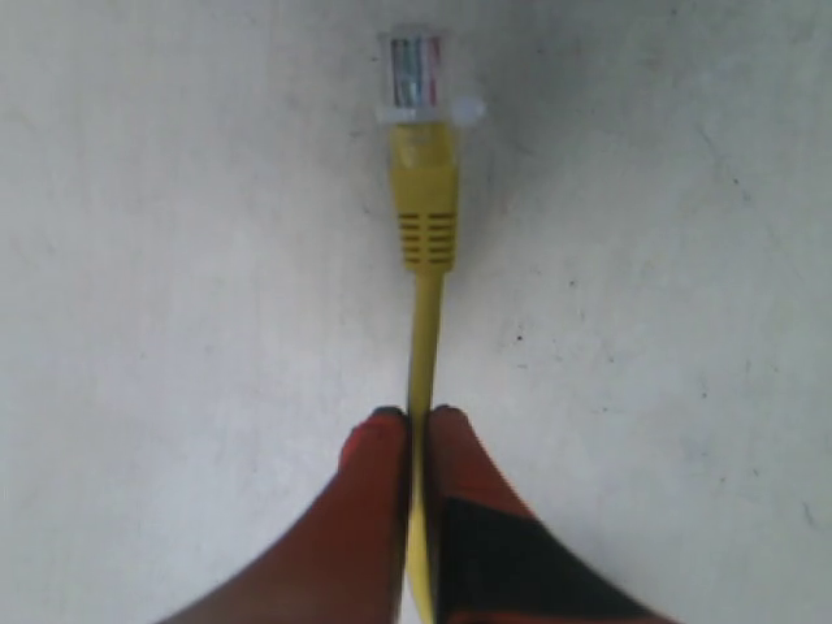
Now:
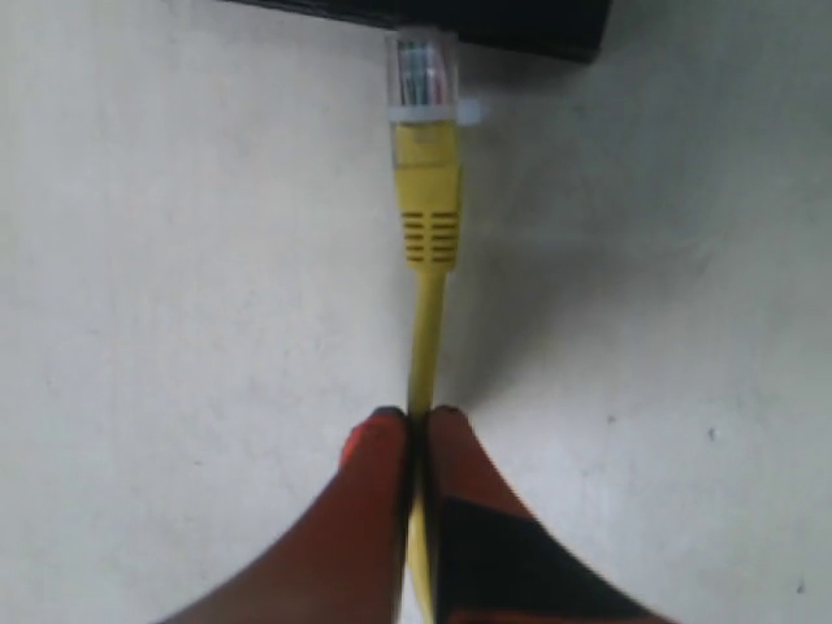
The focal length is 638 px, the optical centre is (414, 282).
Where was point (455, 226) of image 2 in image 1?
moved
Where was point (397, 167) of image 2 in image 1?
moved
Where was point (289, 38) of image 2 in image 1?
out of view
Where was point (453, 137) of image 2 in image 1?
moved
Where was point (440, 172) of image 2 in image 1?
moved
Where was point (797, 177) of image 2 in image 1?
out of view
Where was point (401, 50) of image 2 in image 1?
moved
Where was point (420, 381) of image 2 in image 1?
moved
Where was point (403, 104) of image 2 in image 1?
moved
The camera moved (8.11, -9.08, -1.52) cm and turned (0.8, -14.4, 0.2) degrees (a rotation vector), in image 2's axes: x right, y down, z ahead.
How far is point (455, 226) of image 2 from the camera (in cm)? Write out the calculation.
In image 1: it moved, so can't triangulate
Estimated depth ≈ 11.0 cm
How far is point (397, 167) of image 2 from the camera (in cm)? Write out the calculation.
In image 1: it moved, so can't triangulate
Estimated depth ≈ 10.7 cm
